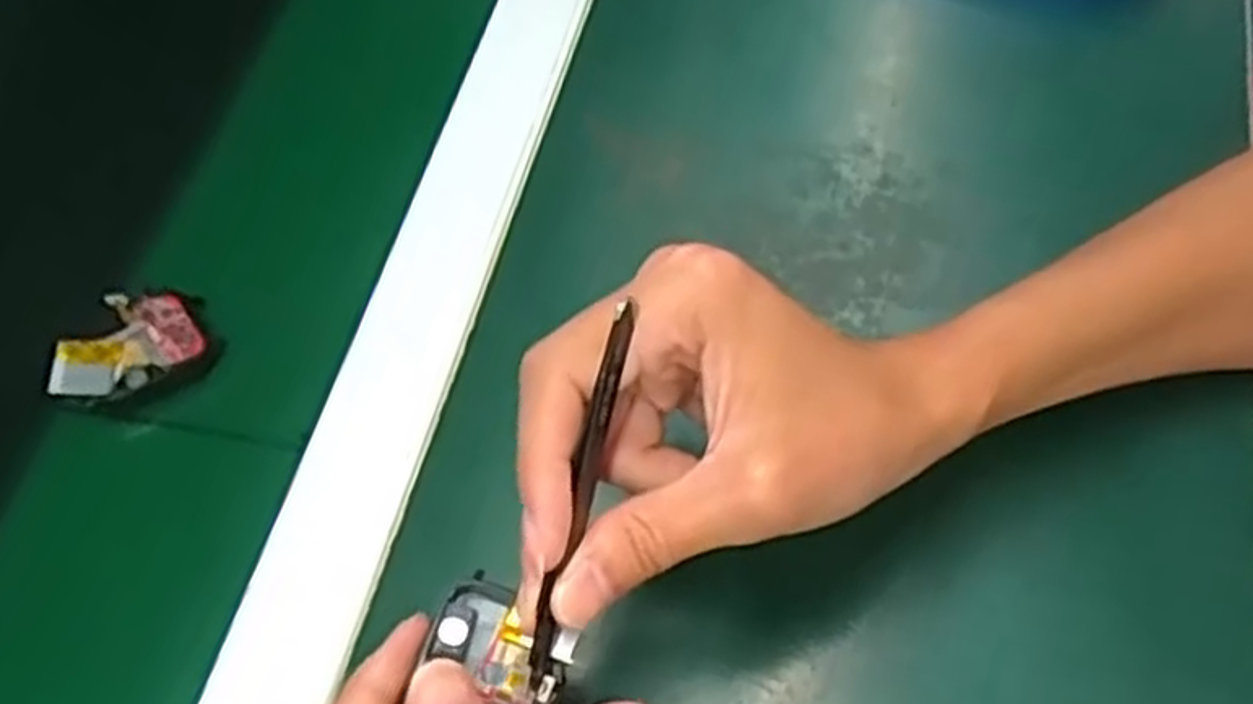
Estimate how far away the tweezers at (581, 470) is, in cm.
27.5
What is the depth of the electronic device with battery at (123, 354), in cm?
38.6
